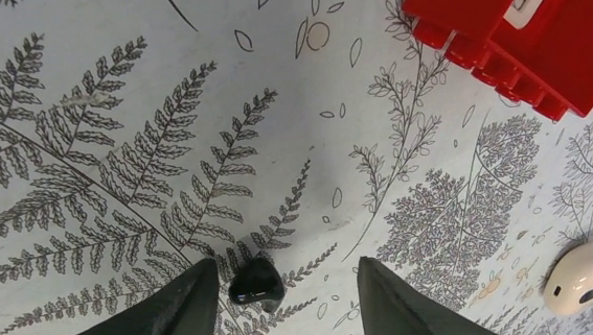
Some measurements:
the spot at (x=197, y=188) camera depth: 13.0 cm
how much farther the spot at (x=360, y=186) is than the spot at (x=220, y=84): 4.5 cm
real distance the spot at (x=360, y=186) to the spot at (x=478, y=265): 11.5 cm
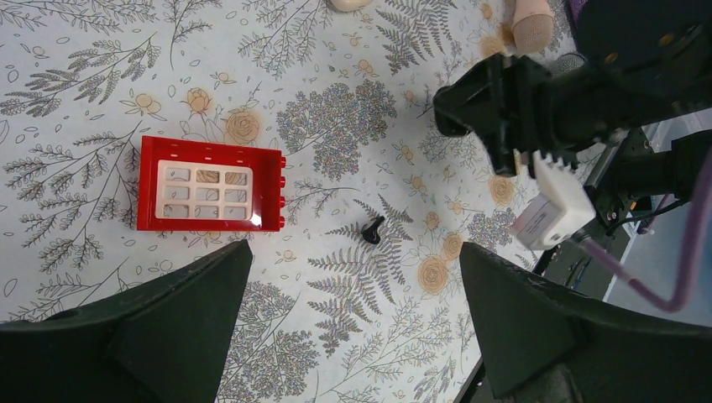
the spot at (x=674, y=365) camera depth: 4.9 cm
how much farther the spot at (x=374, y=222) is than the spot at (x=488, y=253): 22.0 cm
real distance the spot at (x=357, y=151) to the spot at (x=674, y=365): 31.6 cm
